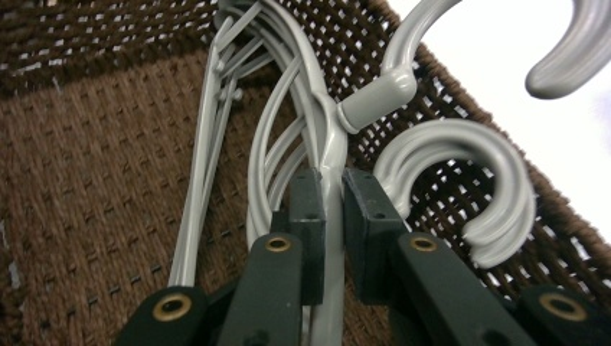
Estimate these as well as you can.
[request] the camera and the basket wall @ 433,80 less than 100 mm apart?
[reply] Nope.
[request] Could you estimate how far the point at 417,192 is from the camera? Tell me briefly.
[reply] Around 212 mm.
